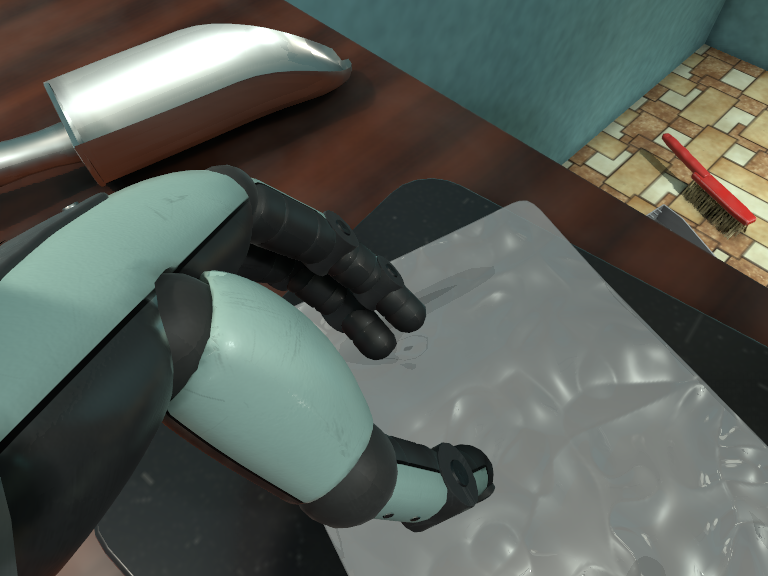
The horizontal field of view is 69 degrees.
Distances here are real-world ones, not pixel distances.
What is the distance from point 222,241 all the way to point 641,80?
1536 millimetres

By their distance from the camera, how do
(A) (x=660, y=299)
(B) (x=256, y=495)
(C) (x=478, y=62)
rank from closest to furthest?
(B) (x=256, y=495), (A) (x=660, y=299), (C) (x=478, y=62)

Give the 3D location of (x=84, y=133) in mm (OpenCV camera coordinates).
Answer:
(-140, -72, 259)

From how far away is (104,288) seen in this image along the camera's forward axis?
2.65 inches

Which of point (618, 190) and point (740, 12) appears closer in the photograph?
point (618, 190)

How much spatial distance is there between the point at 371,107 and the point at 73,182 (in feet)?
0.468

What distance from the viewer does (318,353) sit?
0.084 m

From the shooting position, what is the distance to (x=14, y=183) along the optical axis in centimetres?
25.3

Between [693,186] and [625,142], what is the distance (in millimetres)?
208

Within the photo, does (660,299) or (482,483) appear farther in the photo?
(660,299)

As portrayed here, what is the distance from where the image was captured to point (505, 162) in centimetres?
25.0

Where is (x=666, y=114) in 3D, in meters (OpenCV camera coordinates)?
(0.725, -0.446, 1.423)

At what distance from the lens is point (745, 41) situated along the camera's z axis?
150.4 cm

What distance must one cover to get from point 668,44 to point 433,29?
0.968 metres

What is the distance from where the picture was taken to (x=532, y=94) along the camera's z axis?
3.260 feet

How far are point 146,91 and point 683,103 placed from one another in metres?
1.528

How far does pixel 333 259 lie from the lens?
15.1 centimetres

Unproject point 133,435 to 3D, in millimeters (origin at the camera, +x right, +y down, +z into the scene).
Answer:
(-29, 17, 64)

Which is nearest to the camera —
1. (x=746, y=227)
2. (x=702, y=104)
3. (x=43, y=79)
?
(x=43, y=79)

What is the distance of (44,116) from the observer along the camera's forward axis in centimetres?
27.8

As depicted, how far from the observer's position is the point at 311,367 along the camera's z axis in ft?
0.270

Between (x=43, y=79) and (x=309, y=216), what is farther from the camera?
(x=43, y=79)

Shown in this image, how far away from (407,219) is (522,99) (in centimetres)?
85.9
